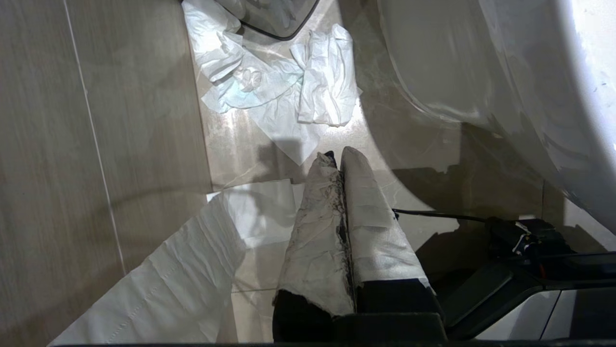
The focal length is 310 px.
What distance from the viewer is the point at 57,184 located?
0.238 metres

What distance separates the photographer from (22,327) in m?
0.203

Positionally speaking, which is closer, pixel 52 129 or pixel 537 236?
pixel 52 129

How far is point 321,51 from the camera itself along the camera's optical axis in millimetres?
517

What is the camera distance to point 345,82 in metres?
0.525

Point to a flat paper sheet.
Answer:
(173,285)

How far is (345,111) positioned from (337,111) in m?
0.013

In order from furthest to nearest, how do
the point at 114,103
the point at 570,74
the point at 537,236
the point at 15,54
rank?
the point at 537,236 → the point at 114,103 → the point at 15,54 → the point at 570,74

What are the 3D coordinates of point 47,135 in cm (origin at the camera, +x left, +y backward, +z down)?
(19.8, -23.5, -3.3)

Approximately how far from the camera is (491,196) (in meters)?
0.546

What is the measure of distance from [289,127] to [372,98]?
15.0cm

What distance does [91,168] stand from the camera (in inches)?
10.90

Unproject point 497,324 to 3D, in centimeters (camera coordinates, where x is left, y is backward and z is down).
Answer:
(-21.0, -34.4, 16.2)

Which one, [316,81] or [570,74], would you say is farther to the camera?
[316,81]

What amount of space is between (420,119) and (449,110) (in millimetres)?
50

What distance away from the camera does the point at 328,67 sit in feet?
1.702

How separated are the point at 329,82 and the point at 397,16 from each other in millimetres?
139

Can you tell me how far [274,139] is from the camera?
0.538 meters
